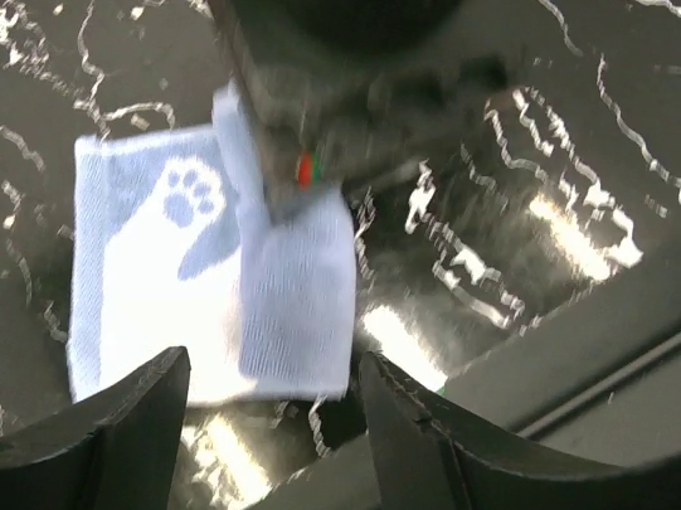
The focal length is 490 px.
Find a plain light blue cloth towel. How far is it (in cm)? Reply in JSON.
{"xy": [184, 262], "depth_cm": 23.5}
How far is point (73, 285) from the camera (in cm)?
24.8
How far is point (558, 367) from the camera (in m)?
0.223
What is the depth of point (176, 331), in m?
0.239
